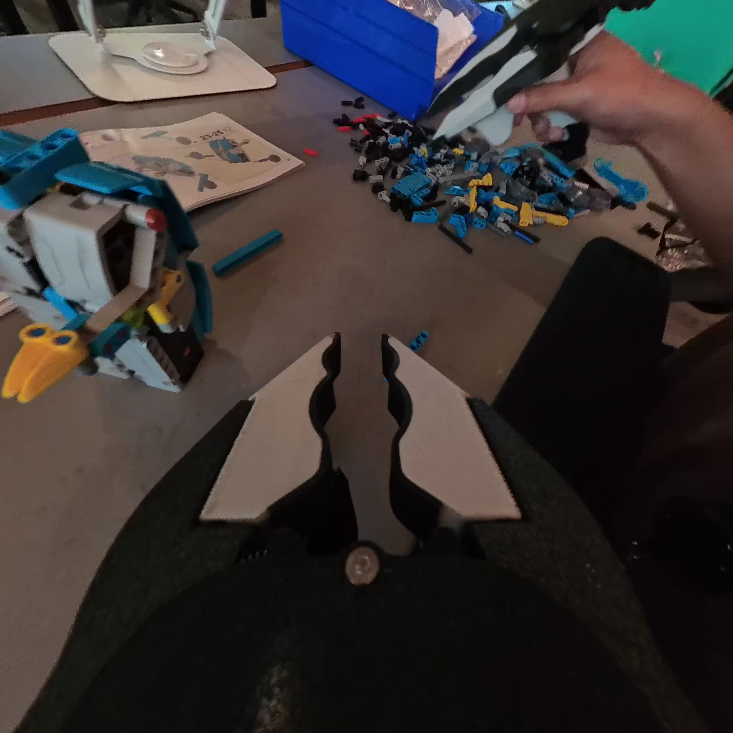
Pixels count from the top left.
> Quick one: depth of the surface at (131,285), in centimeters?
12.7
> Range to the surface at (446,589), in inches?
1.9
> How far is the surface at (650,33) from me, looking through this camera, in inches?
33.9
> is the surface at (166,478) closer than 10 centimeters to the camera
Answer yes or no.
Yes
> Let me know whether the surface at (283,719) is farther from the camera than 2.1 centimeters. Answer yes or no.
Yes
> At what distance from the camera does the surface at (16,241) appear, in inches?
4.1
